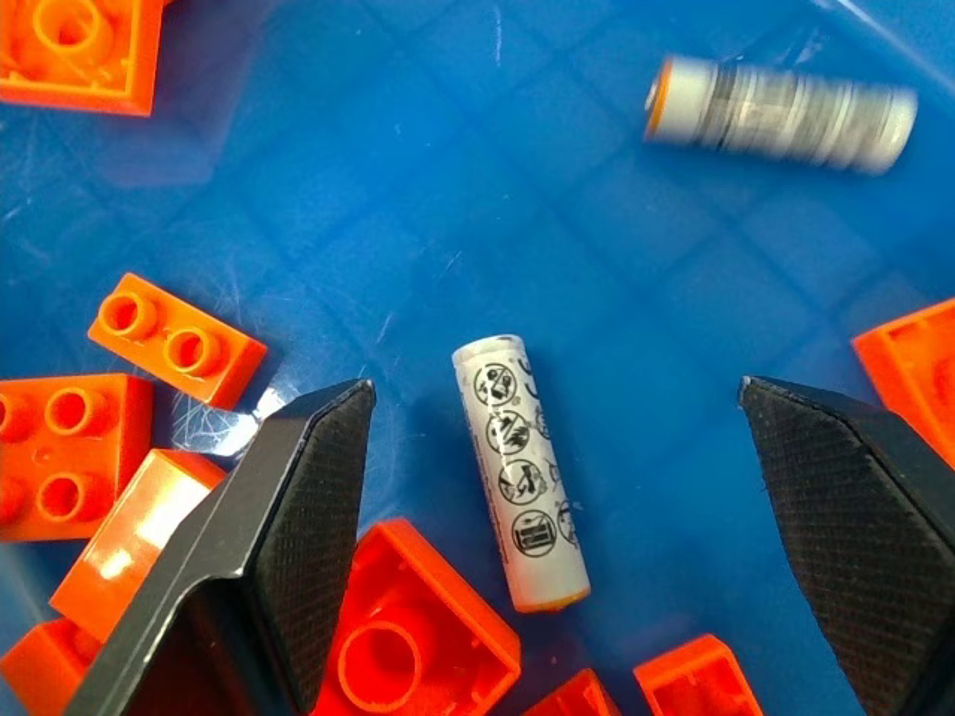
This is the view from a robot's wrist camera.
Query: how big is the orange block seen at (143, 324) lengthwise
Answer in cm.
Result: I'd guess 3.2 cm.
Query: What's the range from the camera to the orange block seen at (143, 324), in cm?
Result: Looks like 11.5 cm.
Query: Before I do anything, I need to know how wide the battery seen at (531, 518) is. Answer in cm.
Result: Around 1.4 cm across.
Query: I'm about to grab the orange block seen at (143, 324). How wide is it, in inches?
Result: Around 0.6 in across.
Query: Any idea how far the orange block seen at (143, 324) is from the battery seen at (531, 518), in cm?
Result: approx 8.3 cm
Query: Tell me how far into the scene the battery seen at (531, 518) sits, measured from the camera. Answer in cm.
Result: 10.5 cm or so.
